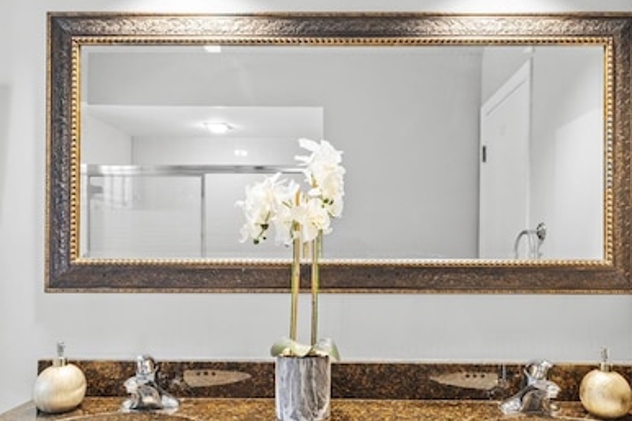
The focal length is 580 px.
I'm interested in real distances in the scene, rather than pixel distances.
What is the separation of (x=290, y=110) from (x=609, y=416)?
1.19 meters

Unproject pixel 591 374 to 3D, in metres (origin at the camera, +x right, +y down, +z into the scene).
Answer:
(0.73, 0.43, 1.47)

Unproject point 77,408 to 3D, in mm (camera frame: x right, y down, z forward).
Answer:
(-637, 532, 1546)

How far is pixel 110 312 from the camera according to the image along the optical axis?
1.72 meters

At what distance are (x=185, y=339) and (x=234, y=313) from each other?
165 mm

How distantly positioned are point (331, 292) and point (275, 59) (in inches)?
27.6

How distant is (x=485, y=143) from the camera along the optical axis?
1.67m

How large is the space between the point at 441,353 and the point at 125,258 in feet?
3.17

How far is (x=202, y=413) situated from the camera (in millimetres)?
1494

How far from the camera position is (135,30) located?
1.76 m

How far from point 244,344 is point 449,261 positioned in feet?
2.12

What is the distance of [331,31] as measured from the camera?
1.72 meters

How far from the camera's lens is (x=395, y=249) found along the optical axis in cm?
168

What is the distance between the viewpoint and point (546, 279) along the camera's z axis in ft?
5.38

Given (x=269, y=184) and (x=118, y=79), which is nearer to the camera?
(x=269, y=184)

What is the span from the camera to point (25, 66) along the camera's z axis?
177 cm

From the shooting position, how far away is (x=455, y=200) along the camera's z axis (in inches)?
65.5

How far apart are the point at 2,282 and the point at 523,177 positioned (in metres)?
1.55

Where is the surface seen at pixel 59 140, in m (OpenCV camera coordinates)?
(-0.75, -0.20, 1.74)

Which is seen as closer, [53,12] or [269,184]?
[269,184]
